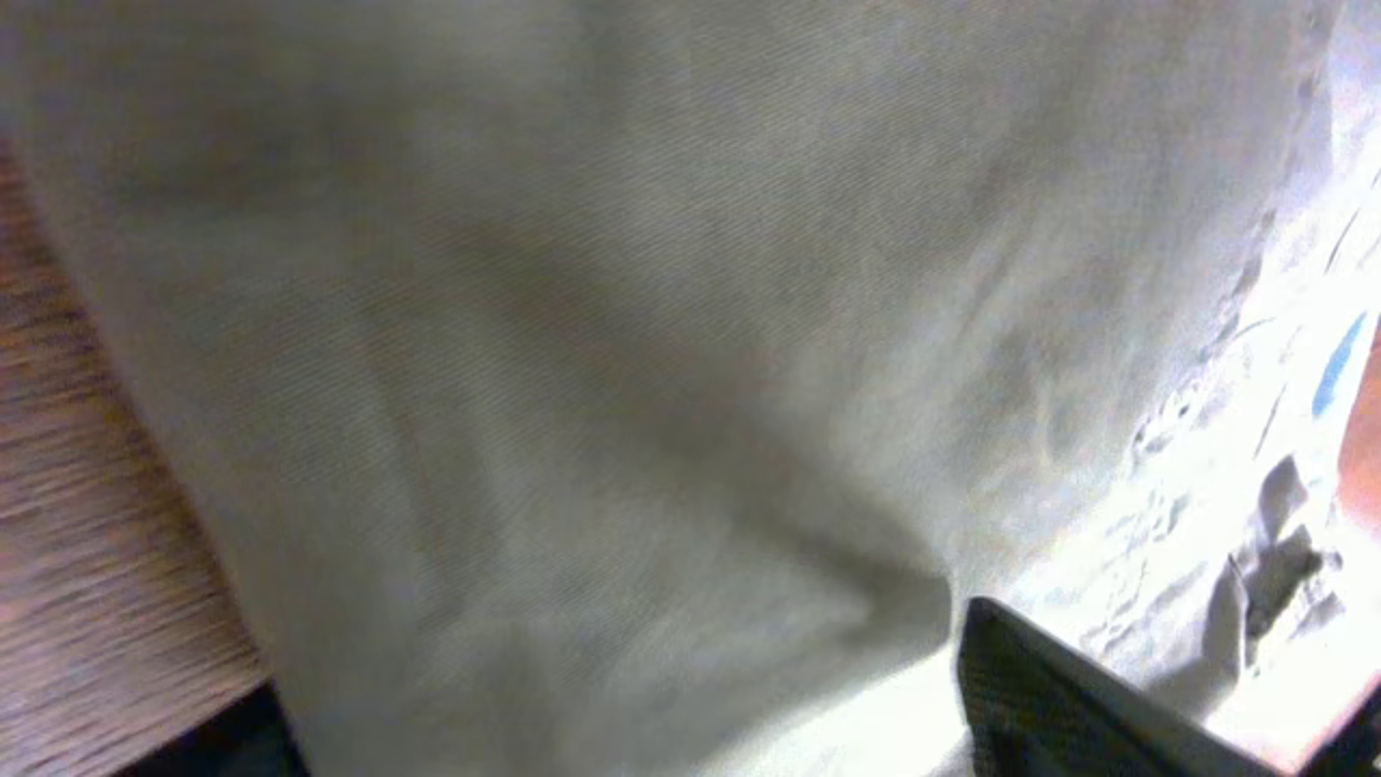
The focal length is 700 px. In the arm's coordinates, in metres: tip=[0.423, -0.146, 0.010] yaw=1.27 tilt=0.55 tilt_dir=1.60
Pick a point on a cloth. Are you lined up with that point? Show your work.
Cloth: pixel (674, 324)
Where the gripper would land: (628, 573)
Offset right in the image ≈ 0.008 m
Offset up in the image ≈ 0.039 m
Image right, in the arm's axes = (cos(yaw), sin(yaw)) = (cos(1.27), sin(1.27)) = (0.296, 0.955)
Image up, in the arm's axes = (-sin(yaw), cos(yaw)) = (-0.955, 0.296)
Move = offset right · image right + offset up · image up = 0.008 · (0.296, 0.955) + 0.039 · (-0.955, 0.296) = (-0.035, 0.019) m
Target = tip + move = (0.423, -0.146) + (-0.035, 0.019) = (0.388, -0.127) m
Length of the move = √((-0.035)² + 0.019²) = 0.040 m
Lined up (within 0.02 m)? 0.040 ≥ 0.02, so no
